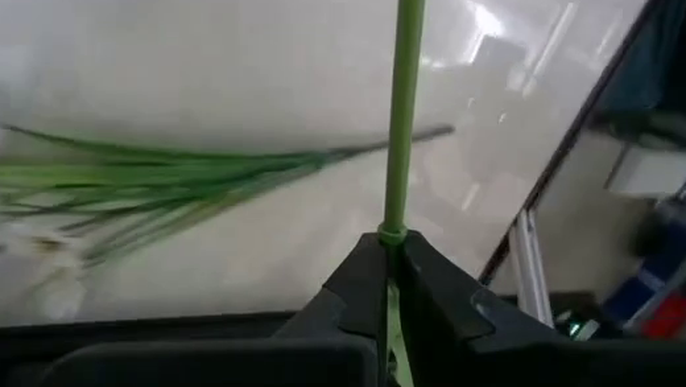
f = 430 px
Which is nearer to the camera, would you say: the spot at <594, 120> or the spot at <34, 17>?
=> The spot at <34, 17> is nearer the lens.
please estimate depth for the spot at <409, 255>
=> Looks like 91 mm.
camera to the spot at <570, 107> distance pls
=> Roughly 370 mm from the viewpoint.
Less than 46 mm between the lens and the spot at <341, 289>?
=> no
From the camera, how far is the spot at <1, 289>?
=> 212 mm or so.
